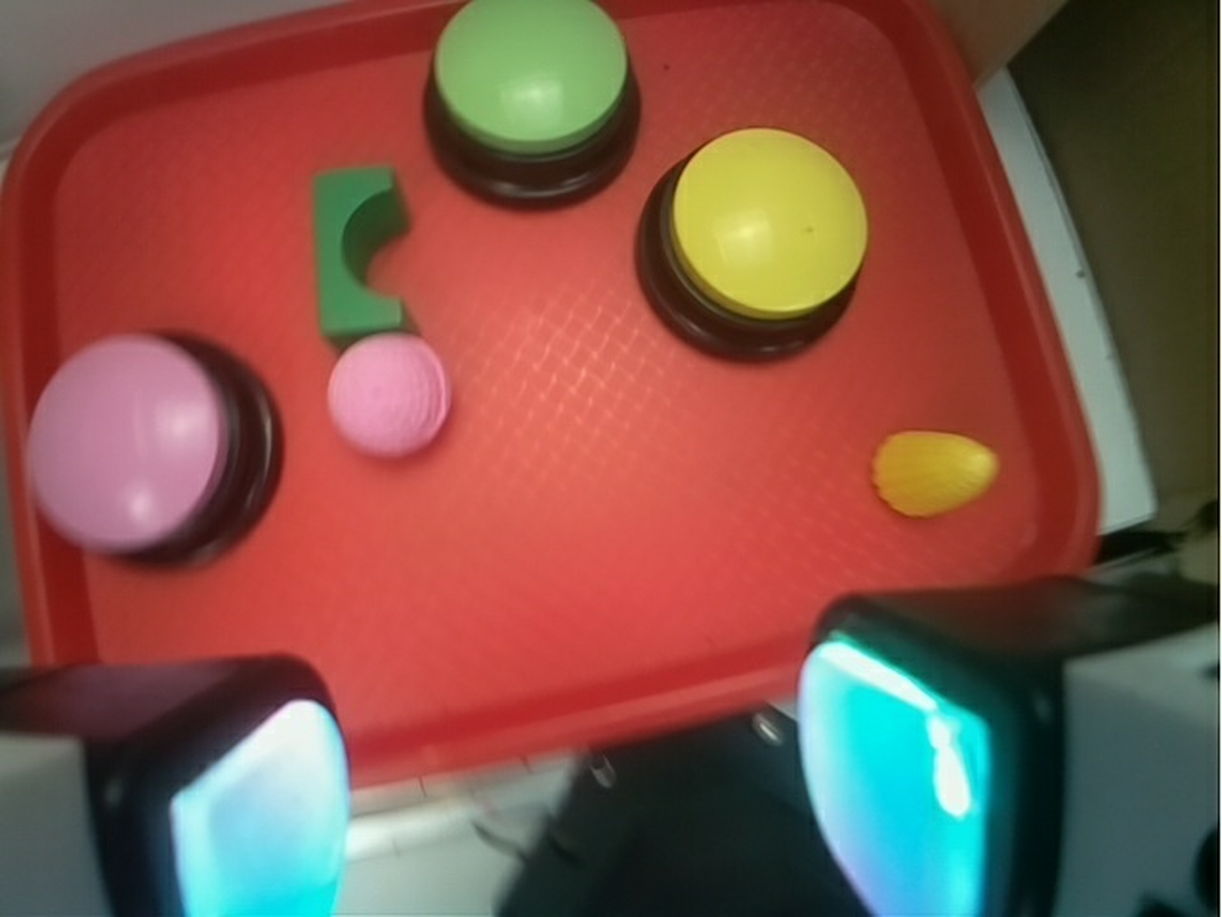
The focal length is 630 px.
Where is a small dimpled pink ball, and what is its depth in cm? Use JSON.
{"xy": [390, 396], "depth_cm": 20.4}
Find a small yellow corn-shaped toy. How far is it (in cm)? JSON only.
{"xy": [936, 472], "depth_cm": 22.2}
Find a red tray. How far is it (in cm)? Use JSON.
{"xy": [631, 553], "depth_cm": 23.9}
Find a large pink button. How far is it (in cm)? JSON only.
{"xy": [132, 444], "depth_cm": 20.3}
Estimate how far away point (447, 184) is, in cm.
25.2
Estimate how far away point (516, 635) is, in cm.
23.4
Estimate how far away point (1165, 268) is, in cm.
23.9
